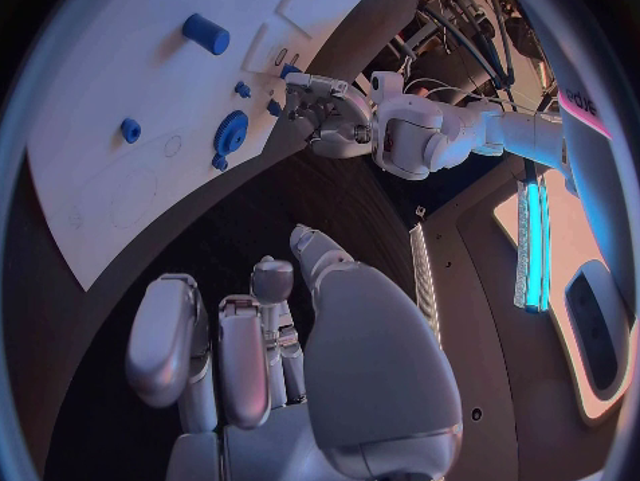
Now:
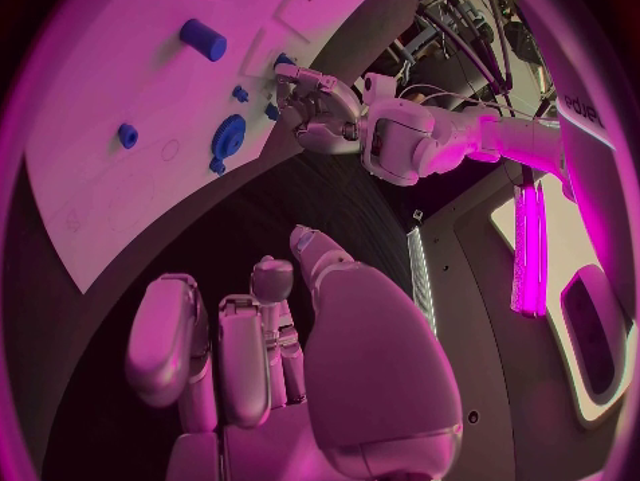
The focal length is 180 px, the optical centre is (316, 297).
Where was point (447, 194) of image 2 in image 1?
[449, 190]
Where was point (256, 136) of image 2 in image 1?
[259, 132]
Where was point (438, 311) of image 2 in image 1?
[440, 308]
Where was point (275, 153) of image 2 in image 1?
[278, 150]
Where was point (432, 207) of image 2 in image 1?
[435, 203]
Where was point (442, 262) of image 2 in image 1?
[444, 259]
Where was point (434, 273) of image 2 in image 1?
[436, 269]
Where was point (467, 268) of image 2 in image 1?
[470, 264]
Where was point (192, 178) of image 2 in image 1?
[195, 174]
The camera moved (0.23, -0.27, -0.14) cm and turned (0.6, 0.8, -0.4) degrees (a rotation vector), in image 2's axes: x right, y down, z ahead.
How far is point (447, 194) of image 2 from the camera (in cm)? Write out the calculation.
Match in image 1: (449, 190)
Lens distortion: too large to triangulate
Depth ≈ 222.0 cm
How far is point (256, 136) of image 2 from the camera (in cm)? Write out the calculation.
Match in image 1: (259, 132)
Lens distortion: too large to triangulate
Depth ≈ 29.3 cm
